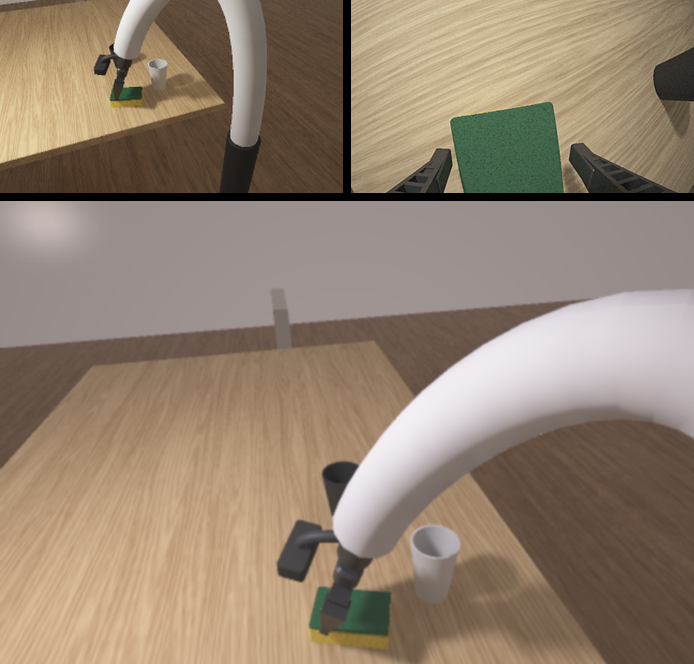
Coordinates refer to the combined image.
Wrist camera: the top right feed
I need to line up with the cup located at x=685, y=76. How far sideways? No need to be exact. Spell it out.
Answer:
Right eight inches
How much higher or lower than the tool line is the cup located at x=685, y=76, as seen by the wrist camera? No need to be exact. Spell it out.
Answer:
Up two inches
